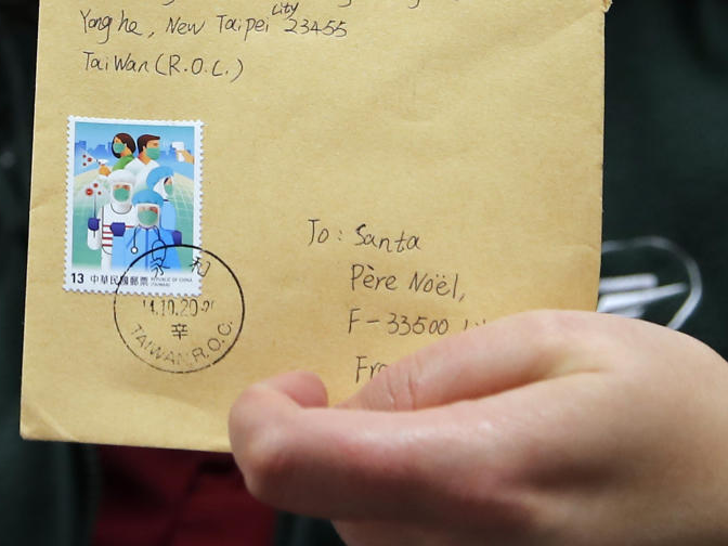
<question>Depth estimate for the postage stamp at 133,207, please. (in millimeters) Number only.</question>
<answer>227</answer>
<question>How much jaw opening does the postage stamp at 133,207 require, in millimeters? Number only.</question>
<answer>27</answer>
